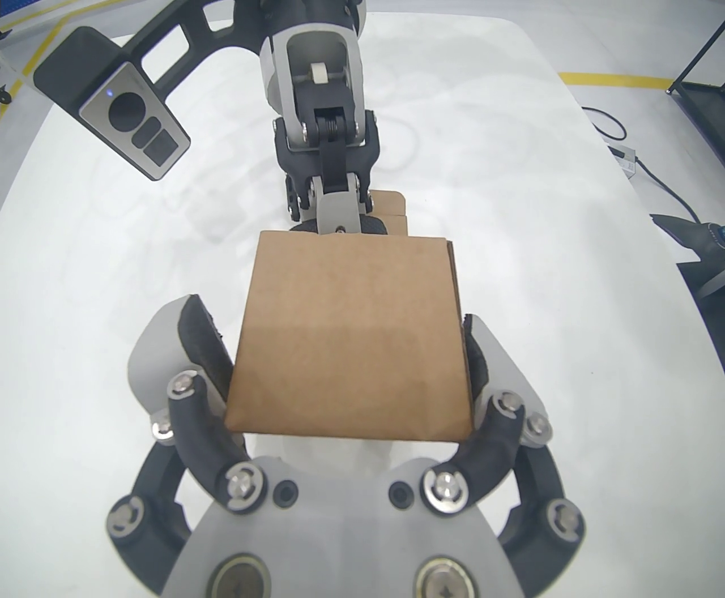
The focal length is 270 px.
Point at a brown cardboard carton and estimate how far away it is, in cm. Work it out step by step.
Position in the image: (351, 341)
Opposite edges: (241, 332), (462, 339)
Apparent size = √((462 − 241)² + (339 − 332)²) = 221 px
True size ≈ 8.0 cm
Distance from the camera = focal length × true size ÷ apparent size = 270 × 8.0 ÷ 221 = 9.8 cm
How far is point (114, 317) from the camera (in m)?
0.19
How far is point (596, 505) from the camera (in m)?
0.15
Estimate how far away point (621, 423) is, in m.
0.16
